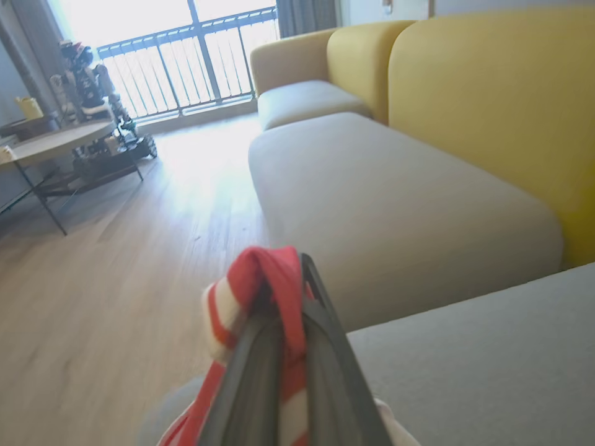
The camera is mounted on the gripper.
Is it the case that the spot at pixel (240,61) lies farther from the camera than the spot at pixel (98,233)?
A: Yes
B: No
A
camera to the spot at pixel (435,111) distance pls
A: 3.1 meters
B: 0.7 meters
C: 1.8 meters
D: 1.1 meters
D
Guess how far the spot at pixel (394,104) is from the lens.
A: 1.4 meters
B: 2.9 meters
A
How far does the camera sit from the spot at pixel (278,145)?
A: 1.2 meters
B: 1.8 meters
A
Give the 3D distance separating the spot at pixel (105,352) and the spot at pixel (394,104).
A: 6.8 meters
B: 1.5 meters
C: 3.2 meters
B
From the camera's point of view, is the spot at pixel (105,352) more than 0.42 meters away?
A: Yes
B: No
A
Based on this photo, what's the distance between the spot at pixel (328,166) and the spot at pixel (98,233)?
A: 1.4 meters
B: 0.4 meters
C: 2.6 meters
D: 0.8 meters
A
